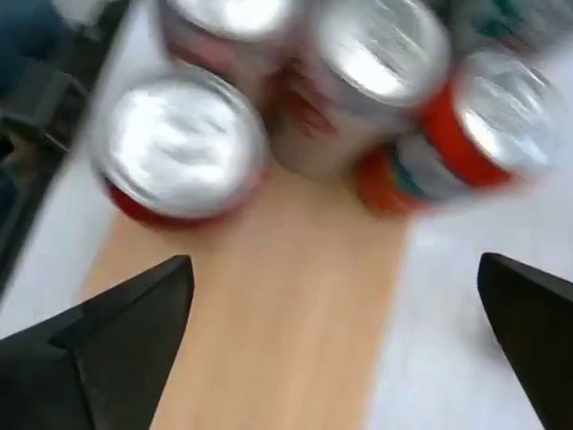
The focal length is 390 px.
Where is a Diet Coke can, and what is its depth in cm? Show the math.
Pixel: (230, 36)
Opposite edges: (170, 53), (290, 53)
Span in the image = 290 − 170 = 120 px
True span ≈ 4.9 cm
Depth = focal length × true span ÷ span in the image = 390 × 4.9 ÷ 120 = 15.9 cm
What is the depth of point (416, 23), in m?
0.165
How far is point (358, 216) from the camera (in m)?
0.276
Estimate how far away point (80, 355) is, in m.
0.060
